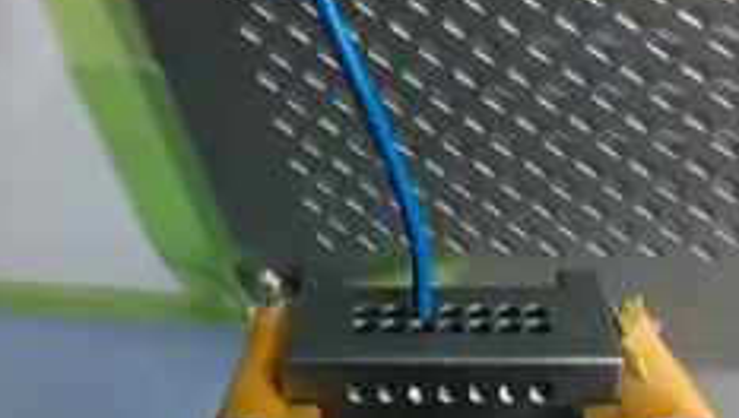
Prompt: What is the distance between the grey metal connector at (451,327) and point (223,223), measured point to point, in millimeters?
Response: 326 mm.

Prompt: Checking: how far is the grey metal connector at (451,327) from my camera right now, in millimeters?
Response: 122 mm.

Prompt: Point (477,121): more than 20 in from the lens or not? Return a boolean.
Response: False

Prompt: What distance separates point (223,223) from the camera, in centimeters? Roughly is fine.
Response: 44 cm.

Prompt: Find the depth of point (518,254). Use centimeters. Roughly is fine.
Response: 40 cm.

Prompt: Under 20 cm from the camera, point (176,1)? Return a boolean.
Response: False

